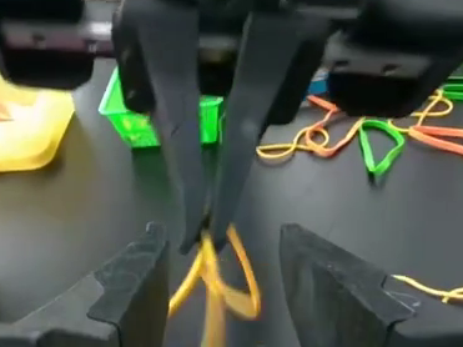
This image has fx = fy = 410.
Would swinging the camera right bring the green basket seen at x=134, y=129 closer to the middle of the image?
no
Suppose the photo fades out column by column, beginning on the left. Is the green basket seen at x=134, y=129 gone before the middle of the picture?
yes
